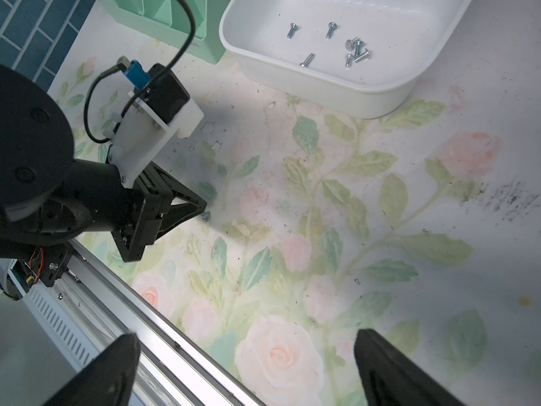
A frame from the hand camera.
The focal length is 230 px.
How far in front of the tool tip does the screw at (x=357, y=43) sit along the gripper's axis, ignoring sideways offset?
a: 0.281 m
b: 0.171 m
a: 0.281 m
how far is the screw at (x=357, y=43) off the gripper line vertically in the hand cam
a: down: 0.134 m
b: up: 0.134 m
b: up: 0.134 m
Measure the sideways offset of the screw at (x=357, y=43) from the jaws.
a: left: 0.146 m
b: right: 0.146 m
b: right: 0.146 m
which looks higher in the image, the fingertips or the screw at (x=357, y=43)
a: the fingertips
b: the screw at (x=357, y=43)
b: the screw at (x=357, y=43)
